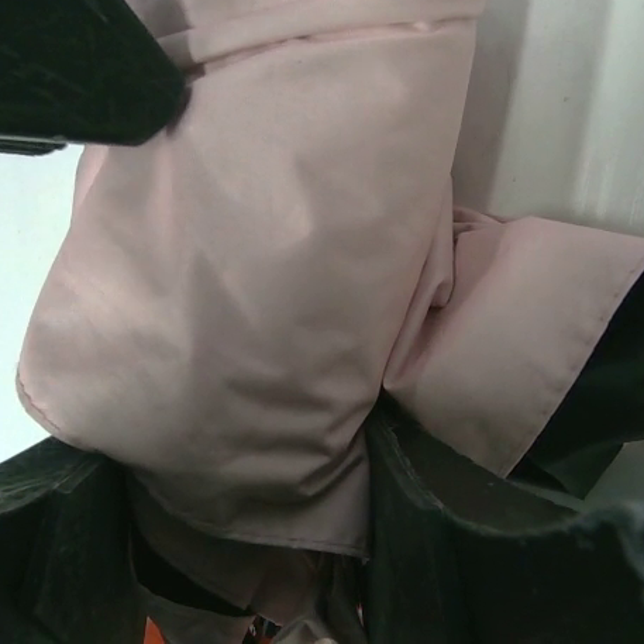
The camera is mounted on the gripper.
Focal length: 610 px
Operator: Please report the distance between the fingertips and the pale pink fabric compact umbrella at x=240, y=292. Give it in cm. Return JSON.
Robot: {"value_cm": 5.9}
